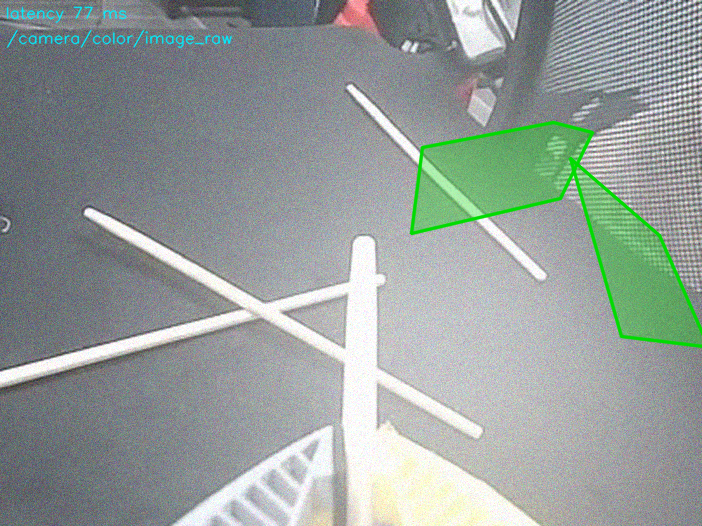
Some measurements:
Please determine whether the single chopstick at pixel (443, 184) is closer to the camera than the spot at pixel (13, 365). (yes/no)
No.
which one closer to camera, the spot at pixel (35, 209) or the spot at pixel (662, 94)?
The spot at pixel (35, 209).
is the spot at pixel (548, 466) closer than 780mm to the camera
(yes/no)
Yes.
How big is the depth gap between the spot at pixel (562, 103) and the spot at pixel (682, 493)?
About 260mm.
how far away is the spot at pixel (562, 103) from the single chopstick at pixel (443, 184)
About 187mm.
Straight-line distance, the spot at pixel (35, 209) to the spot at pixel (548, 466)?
About 251mm.
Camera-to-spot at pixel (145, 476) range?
About 276mm.
